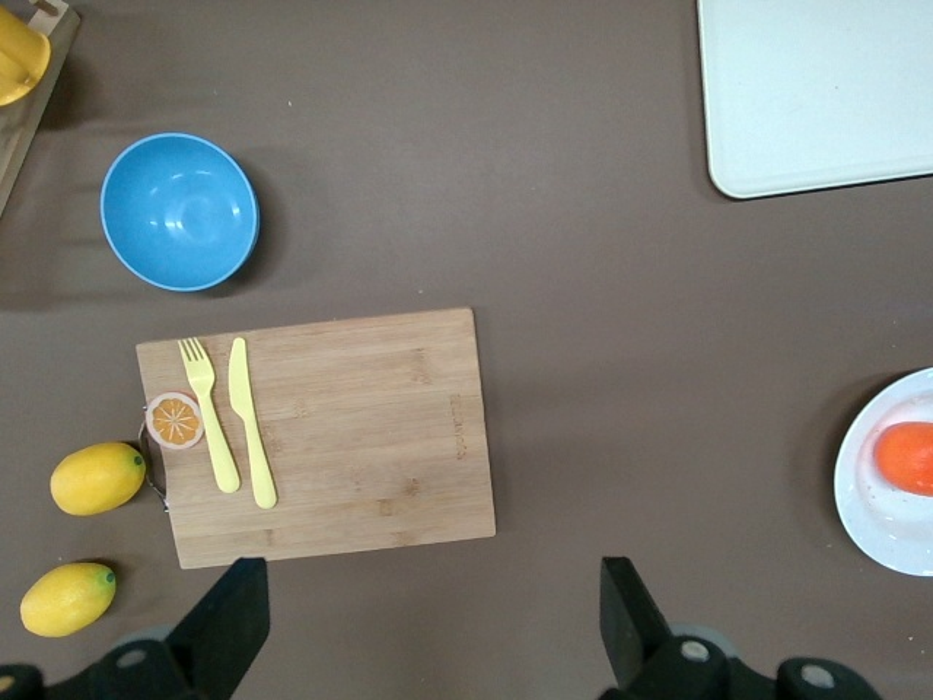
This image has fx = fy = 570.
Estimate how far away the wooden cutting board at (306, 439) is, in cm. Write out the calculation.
Physical size ≈ 32.4 cm
Edge pixels: (162, 455), (483, 421)
Apparent size = √((483 - 162)² + (455 - 421)²) = 323 px
Depth = focal length × physical size / apparent size = 570 × 32.4 / 323 = 57.2 cm
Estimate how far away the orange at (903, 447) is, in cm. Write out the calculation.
Physical size ≈ 6.6 cm
Edge pixels: (903, 423), (903, 489)
Apparent size = 489 - 423 = 66 px
Depth = focal length × physical size / apparent size = 570 × 6.6 / 66 = 57.0 cm
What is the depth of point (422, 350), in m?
0.554
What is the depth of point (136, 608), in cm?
59.8
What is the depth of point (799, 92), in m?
0.540
